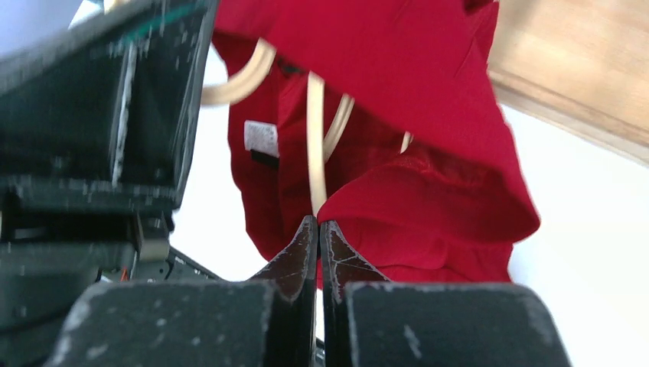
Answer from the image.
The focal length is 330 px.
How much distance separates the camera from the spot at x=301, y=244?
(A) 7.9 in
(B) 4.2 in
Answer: B
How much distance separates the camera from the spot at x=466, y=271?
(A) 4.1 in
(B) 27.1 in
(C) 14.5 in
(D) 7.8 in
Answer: C
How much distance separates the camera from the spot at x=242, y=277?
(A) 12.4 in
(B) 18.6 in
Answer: B
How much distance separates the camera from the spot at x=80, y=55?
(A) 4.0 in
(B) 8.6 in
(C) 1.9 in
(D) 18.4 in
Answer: A
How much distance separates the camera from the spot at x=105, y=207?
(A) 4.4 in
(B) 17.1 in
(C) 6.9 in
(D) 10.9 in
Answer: A
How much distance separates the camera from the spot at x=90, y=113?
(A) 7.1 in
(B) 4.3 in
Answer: B
